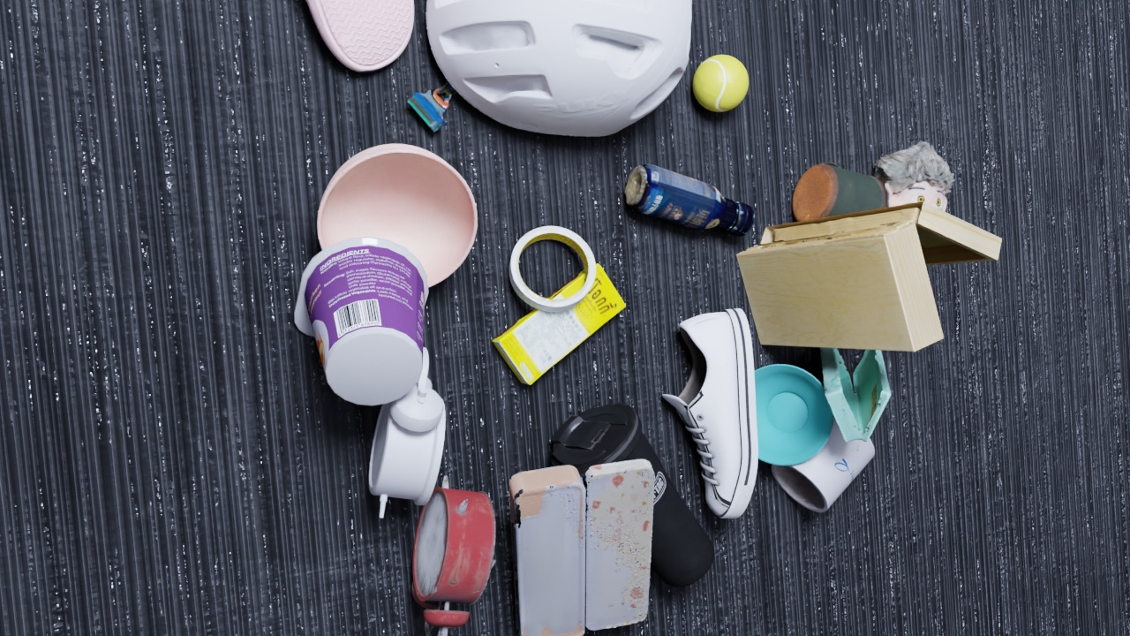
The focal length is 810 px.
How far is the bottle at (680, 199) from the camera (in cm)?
95.1
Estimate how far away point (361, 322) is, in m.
0.678
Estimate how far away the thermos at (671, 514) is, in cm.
90.1
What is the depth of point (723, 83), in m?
0.929
